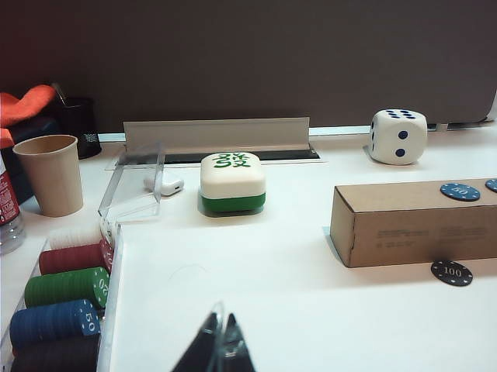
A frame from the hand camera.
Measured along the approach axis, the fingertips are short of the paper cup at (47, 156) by 33 cm.
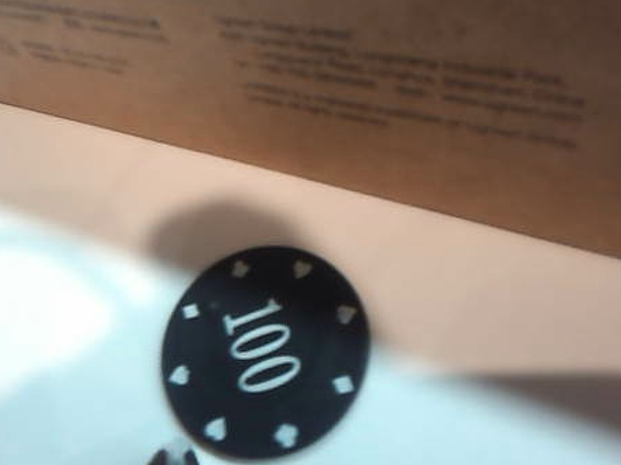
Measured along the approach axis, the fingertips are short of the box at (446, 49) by 2 cm.
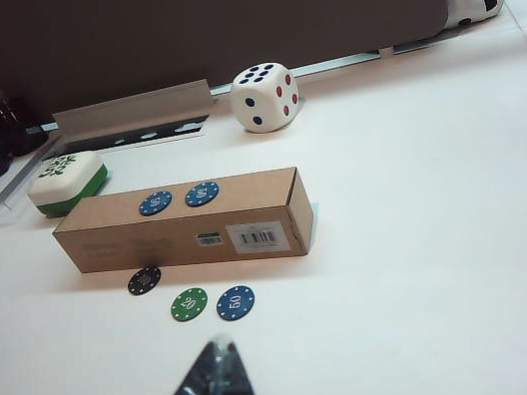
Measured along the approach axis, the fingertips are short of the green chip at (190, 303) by 26 cm.
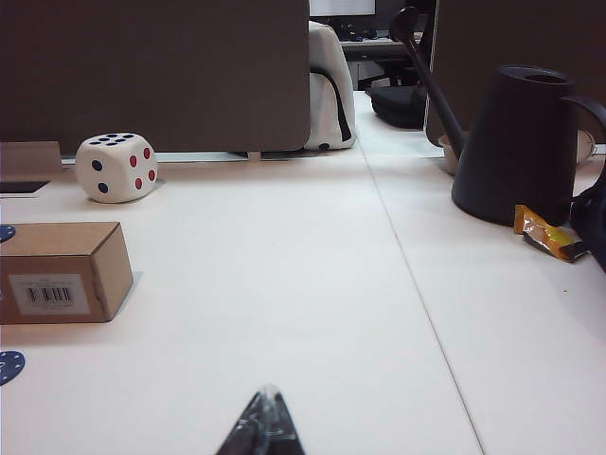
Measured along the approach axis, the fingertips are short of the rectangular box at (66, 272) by 22 cm.
